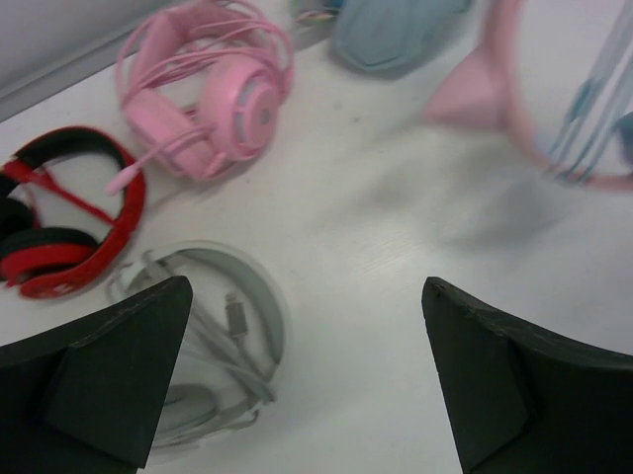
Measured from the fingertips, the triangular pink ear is six inches away.
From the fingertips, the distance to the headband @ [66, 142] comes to sixteen inches.
